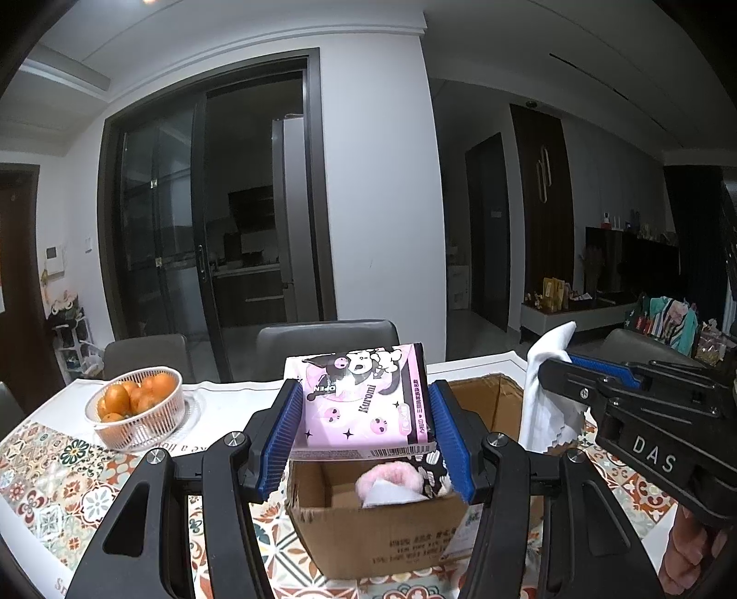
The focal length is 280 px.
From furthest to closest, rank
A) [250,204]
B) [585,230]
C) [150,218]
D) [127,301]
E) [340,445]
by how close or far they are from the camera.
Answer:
[250,204] > [585,230] > [127,301] > [150,218] > [340,445]

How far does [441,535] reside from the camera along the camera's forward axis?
0.169 m

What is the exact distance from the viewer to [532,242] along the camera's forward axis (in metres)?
2.179

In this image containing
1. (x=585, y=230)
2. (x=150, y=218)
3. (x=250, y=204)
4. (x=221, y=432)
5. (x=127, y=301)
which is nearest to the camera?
(x=221, y=432)

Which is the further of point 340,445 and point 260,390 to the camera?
point 260,390

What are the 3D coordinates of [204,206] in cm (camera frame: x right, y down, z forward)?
(-90.8, -60.3, 133.4)

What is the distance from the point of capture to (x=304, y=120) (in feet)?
3.958

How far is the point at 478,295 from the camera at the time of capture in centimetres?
337.7

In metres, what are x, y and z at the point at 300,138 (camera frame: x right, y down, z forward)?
(-0.364, -0.980, 1.341)

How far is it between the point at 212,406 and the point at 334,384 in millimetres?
539

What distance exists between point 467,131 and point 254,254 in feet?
10.246

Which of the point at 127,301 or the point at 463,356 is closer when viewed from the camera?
the point at 127,301

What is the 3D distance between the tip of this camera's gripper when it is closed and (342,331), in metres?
0.559

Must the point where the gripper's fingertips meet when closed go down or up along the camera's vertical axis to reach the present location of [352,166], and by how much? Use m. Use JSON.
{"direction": "up", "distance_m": 0.756}

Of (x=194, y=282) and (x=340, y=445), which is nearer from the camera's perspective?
(x=340, y=445)

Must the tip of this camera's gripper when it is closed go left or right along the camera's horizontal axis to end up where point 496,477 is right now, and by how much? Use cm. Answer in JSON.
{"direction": "right", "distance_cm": 3.6}

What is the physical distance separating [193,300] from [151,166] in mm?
934

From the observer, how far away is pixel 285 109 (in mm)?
1861

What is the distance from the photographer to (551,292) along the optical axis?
2.041 metres

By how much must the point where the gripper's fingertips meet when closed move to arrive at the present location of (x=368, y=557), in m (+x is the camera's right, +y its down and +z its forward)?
(0.003, 0.169, 0.041)

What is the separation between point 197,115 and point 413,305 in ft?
5.668

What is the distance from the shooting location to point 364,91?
3.761 feet

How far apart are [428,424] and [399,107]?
1.563m

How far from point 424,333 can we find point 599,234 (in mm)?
2247

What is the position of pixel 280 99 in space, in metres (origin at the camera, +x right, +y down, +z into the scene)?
(-0.632, -1.604, 1.608)

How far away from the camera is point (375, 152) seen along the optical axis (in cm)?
124.9

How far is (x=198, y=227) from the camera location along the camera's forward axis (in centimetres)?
133.8
